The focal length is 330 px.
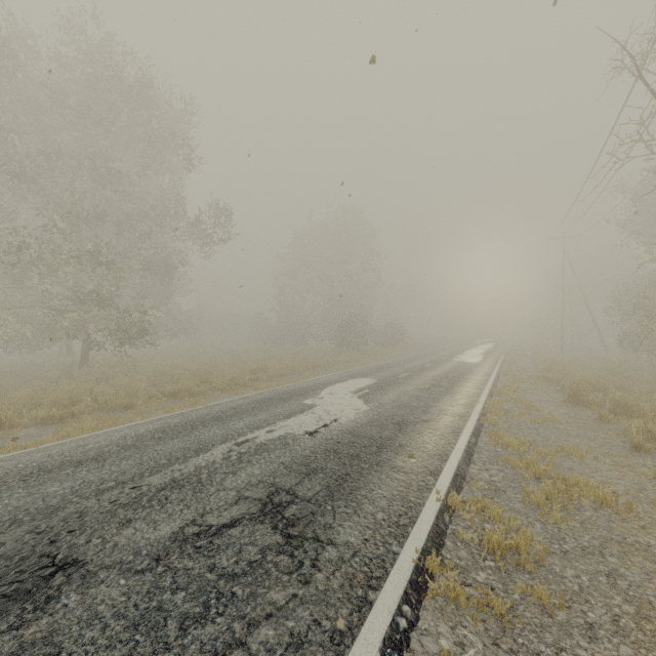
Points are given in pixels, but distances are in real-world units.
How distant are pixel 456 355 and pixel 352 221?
21580 mm

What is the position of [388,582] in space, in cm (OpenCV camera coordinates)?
(57, 236, 304)

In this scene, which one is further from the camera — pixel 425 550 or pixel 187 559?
pixel 425 550

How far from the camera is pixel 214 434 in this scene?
693cm

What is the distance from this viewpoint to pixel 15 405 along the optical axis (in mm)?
9539

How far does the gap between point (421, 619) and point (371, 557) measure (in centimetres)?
68

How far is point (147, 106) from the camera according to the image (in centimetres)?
1614

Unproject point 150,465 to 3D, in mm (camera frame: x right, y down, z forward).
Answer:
(-2887, 2238, 5324)

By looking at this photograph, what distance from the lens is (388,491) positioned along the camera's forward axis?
15.3ft

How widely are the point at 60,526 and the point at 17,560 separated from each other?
1.75ft

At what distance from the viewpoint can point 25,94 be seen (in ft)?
52.5

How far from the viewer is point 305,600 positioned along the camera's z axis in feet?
9.20

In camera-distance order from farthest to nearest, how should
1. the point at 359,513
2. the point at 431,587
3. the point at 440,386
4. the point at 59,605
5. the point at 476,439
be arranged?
the point at 440,386 → the point at 476,439 → the point at 359,513 → the point at 431,587 → the point at 59,605

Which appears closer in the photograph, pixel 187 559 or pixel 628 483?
pixel 187 559

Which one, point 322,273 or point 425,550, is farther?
point 322,273

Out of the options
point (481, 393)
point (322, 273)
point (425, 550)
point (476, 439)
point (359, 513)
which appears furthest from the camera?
point (322, 273)

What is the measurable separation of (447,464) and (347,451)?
1736mm

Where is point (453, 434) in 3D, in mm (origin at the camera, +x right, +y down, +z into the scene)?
(2781, 2350, 7266)

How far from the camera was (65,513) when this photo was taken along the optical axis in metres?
3.96

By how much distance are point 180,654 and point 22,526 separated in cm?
278

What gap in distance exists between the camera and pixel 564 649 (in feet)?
8.46

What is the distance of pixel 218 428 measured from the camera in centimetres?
730
